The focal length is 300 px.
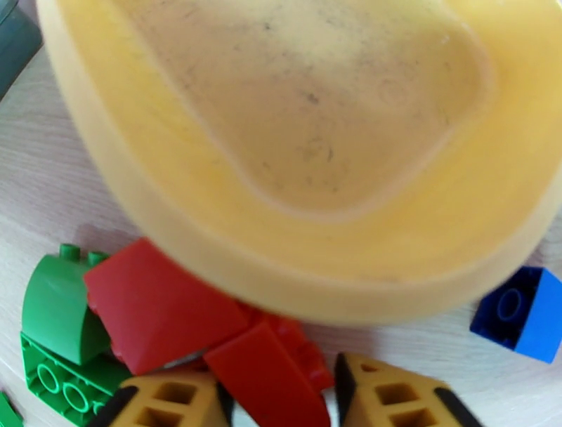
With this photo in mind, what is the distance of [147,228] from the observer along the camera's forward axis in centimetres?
3.4

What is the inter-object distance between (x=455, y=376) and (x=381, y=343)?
46 millimetres

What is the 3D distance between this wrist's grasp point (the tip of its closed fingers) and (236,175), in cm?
6.6

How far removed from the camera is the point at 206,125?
0.096m

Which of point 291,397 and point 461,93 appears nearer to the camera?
point 291,397

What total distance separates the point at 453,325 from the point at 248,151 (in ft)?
0.342

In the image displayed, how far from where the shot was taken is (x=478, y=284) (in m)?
0.033

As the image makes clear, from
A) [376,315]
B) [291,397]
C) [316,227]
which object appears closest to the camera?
[376,315]

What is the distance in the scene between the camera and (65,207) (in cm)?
9.7

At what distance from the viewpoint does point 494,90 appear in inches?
3.78

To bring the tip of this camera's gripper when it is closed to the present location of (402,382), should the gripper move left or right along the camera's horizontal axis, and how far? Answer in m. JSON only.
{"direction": "right", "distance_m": 0.030}

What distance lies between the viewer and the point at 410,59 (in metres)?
0.101

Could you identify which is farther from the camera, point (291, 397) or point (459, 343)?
point (459, 343)

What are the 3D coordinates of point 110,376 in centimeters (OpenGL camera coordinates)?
(-6.3, -5.7, -8.1)

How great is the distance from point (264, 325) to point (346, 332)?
44 mm

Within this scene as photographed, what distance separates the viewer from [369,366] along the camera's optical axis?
77mm

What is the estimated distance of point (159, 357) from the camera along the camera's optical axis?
65mm

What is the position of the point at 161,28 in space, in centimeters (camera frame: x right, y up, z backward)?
(-5.3, 8.4, -9.9)

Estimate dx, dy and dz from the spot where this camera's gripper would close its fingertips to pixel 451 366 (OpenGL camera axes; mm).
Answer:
(69, -14, -8)

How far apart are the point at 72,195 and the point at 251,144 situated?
0.256 feet

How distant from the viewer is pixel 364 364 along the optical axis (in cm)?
7.8

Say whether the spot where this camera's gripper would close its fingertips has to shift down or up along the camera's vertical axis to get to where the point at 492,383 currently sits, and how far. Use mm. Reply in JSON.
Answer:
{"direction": "down", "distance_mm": 33}

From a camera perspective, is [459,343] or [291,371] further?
[459,343]

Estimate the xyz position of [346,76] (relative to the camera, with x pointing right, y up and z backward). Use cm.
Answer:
(2.4, 5.4, -10.0)

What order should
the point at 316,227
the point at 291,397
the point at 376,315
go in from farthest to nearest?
the point at 316,227 > the point at 291,397 > the point at 376,315

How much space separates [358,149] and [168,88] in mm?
73
